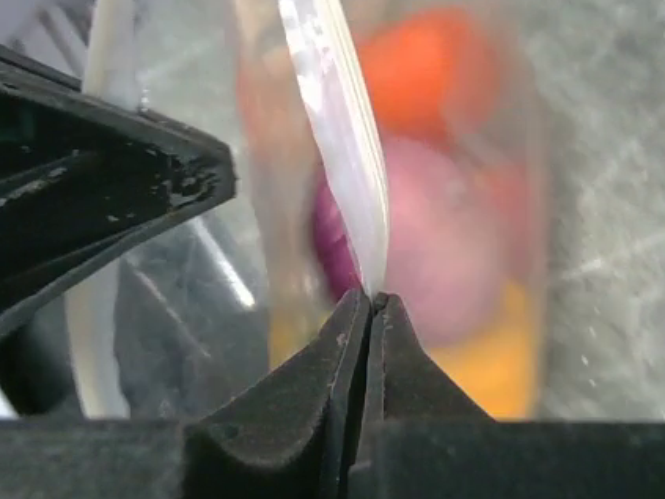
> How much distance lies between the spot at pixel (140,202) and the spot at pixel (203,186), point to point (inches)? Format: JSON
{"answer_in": 0.6}
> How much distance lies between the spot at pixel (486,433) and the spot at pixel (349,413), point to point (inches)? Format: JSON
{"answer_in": 2.1}
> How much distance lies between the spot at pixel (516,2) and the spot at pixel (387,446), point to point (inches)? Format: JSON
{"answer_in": 15.1}
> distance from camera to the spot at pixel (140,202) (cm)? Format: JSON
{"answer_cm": 16.1}
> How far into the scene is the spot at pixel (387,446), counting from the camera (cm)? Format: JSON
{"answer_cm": 3.3}
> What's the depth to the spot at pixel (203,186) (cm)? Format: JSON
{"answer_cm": 16.9}
